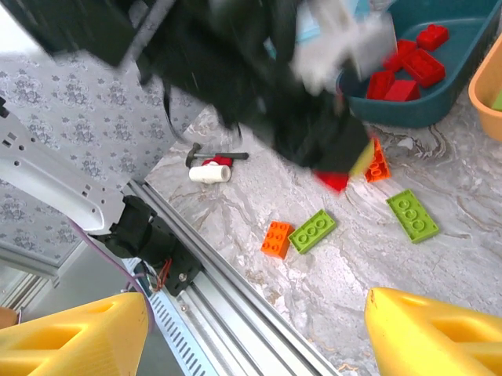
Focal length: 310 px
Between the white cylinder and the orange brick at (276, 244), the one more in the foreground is the orange brick.
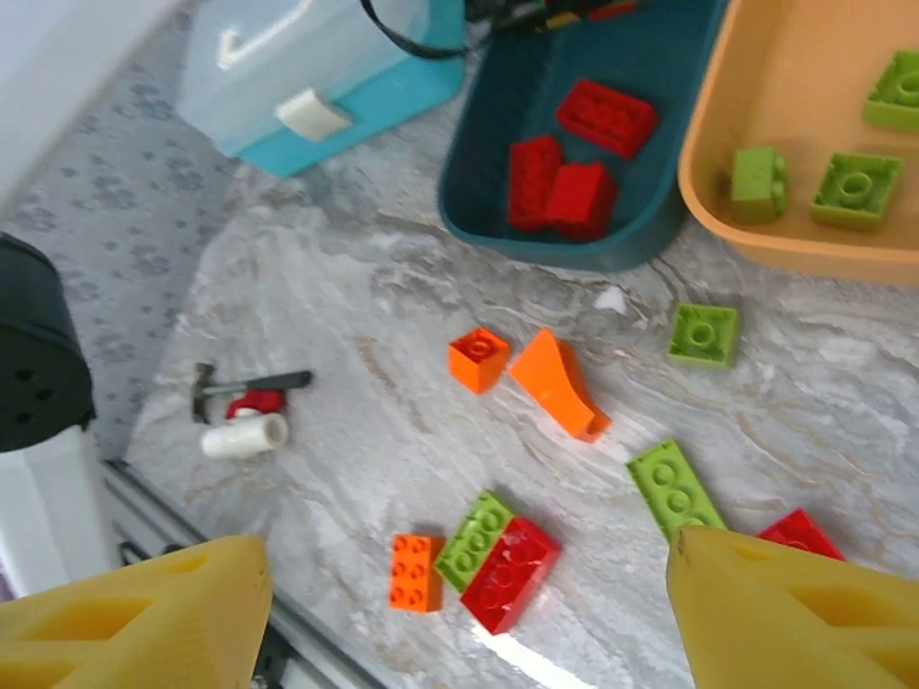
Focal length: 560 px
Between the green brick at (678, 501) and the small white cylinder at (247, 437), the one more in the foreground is the green brick.
